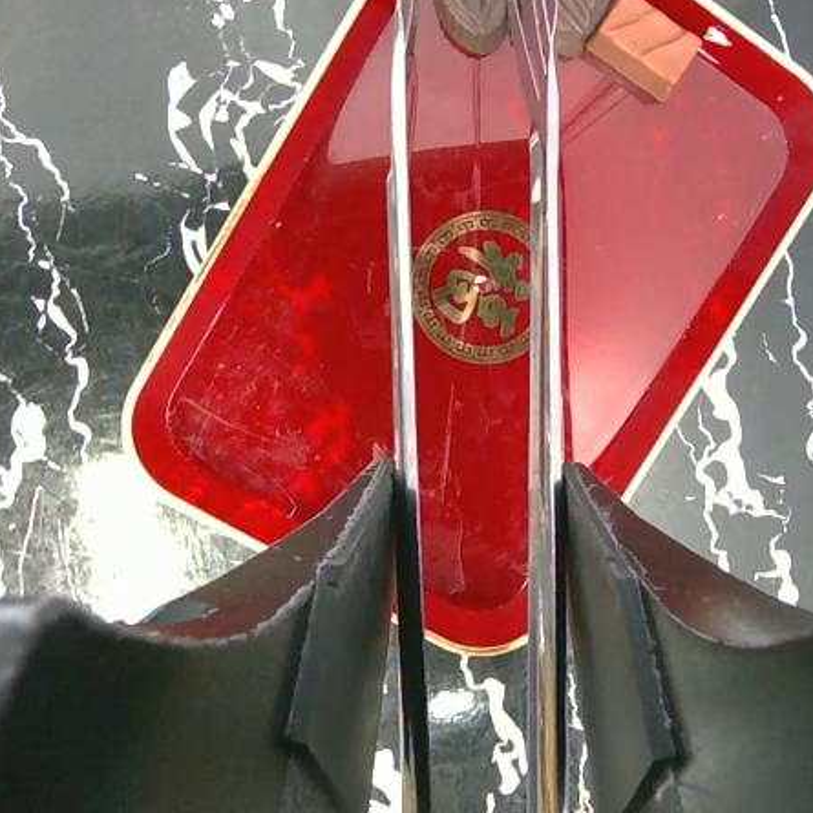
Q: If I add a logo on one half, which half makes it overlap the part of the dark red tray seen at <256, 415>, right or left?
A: left
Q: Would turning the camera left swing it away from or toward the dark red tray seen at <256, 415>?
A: toward
